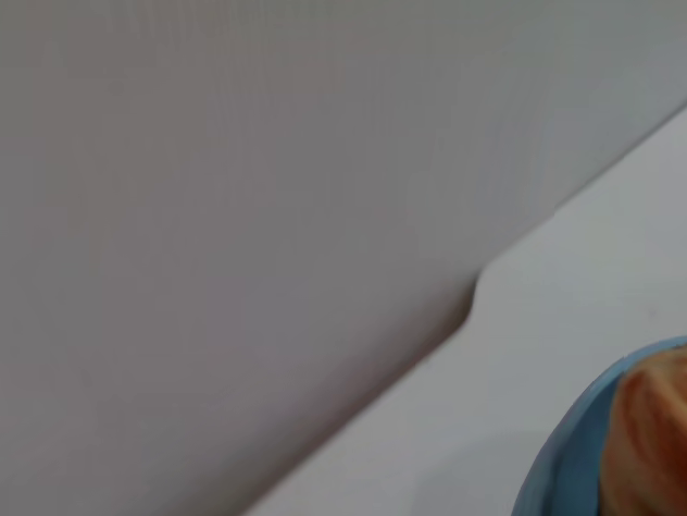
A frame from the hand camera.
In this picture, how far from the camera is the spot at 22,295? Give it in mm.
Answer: 217 millimeters
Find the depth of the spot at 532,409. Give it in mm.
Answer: 361 millimeters
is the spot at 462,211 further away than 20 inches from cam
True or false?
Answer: false
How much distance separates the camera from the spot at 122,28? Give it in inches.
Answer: 8 inches
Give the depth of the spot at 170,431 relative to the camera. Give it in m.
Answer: 0.30 meters
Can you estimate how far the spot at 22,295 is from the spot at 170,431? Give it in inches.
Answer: 4 inches
